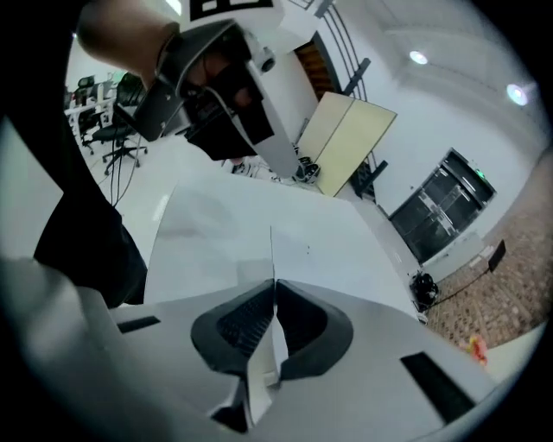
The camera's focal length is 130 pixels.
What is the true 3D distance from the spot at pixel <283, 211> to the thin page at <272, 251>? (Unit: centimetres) 11.3 centimetres
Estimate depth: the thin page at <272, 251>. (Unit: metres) 0.209 metres
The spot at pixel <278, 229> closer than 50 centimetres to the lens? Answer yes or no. Yes
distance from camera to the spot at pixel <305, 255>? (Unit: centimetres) 23.0 centimetres
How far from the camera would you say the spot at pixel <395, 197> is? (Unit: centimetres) 353.8 centimetres
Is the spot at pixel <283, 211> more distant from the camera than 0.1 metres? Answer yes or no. Yes
